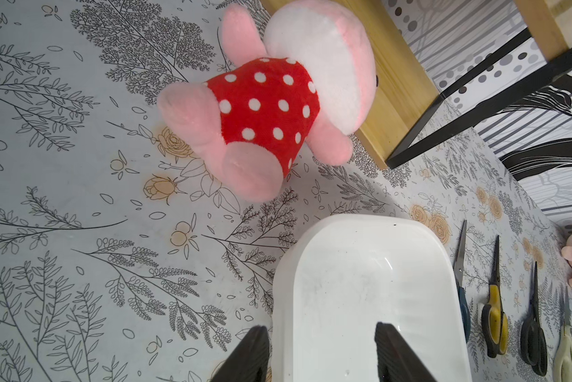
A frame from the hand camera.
Q1. I'm trying to aim at the black scissors located at (533, 336) — tell me the sideways and up/down shift.
A: right 0.329 m, up 0.240 m
B: left 0.329 m, up 0.240 m
C: left 0.329 m, down 0.240 m
D: right 0.329 m, down 0.240 m
A1. D

Q2. For this image, determine the depth of the yellow-black scissors located at (494, 318).
A: 0.635 m
B: 0.312 m
A2. B

Q3. how far forward along the gripper's axis is the black scissors located at (533, 336) relative to the finger tips
A: 0.079 m
B: 0.165 m
C: 0.346 m
D: 0.038 m
A3. B

